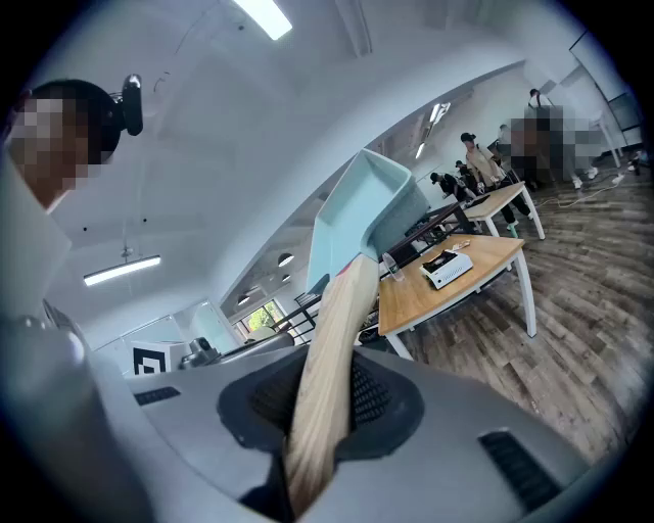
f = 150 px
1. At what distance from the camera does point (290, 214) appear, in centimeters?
200.7 cm
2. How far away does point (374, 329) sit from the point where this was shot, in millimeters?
1791 mm
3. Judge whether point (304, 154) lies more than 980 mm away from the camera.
Yep
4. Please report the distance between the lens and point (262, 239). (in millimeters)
2262 mm
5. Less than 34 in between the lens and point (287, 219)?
Nope
